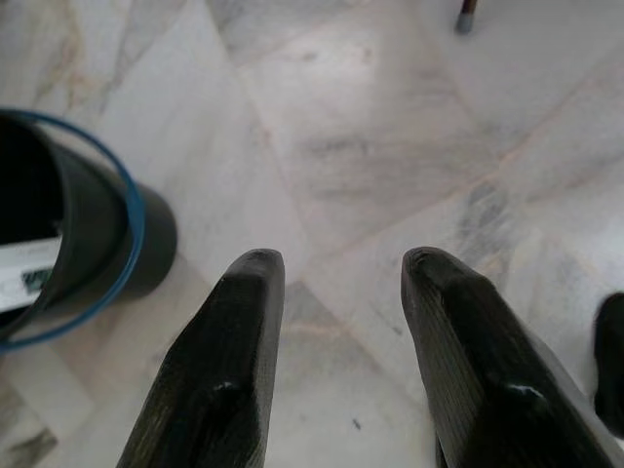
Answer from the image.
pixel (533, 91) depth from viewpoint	24 in
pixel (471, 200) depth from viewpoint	24 in
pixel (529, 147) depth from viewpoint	24 in
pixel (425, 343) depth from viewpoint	3 in
